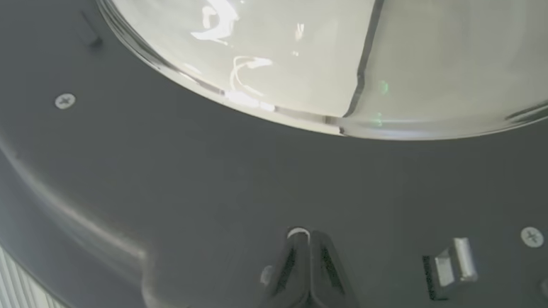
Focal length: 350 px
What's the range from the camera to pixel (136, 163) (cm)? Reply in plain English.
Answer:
I'd say 12.7 centimetres.
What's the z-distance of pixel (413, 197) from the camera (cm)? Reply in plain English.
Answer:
Close to 11.9 centimetres.
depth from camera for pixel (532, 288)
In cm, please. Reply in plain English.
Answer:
9.7 centimetres or so.
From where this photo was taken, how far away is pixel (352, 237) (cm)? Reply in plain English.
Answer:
It's 10.9 centimetres away.
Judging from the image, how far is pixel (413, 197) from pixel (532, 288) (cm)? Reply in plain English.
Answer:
Estimated: 4.5 centimetres.
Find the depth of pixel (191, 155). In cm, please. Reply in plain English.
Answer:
About 12.6 centimetres from the camera.
